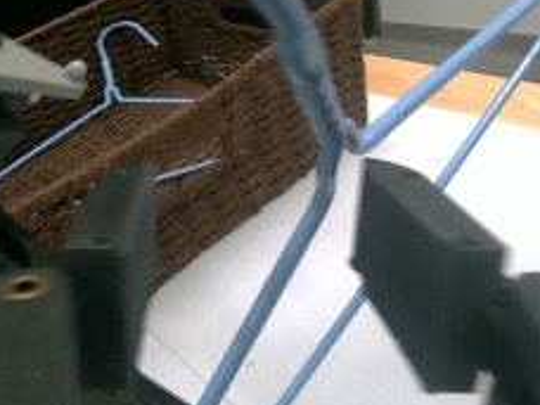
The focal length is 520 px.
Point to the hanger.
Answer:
[313,223]

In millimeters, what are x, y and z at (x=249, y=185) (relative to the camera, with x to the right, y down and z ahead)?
(-15, -12, 371)

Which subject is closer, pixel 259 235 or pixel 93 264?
pixel 93 264

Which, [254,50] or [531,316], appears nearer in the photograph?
[531,316]

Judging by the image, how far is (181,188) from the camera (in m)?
0.323

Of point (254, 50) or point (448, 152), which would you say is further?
point (254, 50)

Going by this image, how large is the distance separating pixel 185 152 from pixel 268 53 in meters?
0.085

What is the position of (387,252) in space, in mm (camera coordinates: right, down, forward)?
(20, 8, 91)

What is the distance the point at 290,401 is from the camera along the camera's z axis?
26.7 cm

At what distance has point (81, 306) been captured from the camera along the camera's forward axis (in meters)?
0.074

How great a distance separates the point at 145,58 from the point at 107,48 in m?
0.048

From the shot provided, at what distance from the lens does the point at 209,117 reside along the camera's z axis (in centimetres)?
31.2

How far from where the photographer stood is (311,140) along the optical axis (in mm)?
399

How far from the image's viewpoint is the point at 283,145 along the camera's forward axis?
383 millimetres

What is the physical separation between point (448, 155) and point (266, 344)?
0.666 feet

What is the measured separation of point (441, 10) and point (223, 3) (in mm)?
1501

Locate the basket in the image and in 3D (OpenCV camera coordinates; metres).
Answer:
[266, 129], at (-0.003, -0.052, 0.361)

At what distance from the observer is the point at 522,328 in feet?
0.221

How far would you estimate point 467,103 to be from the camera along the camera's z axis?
478 mm
